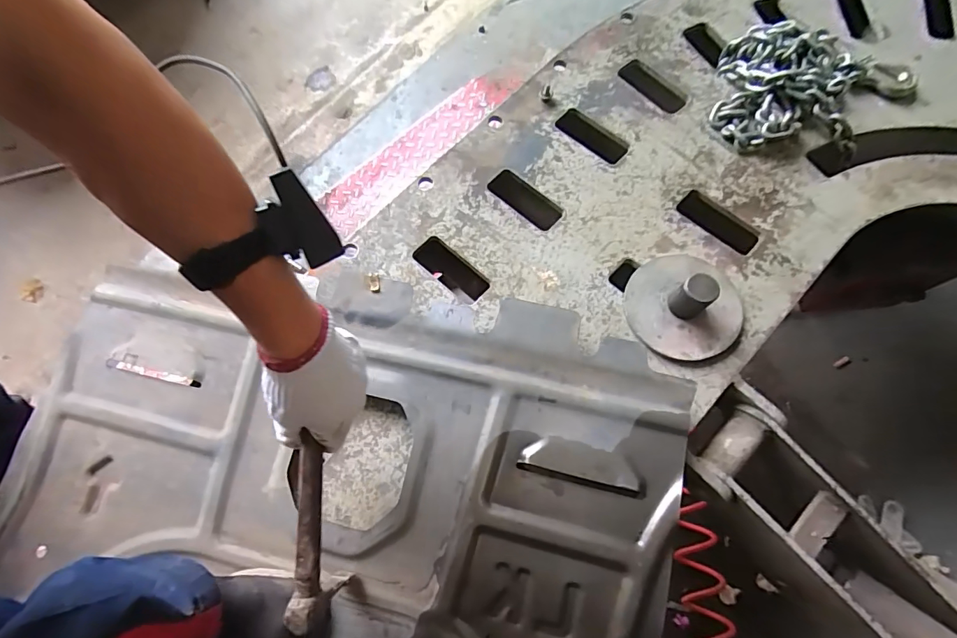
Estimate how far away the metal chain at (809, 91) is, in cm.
65.8
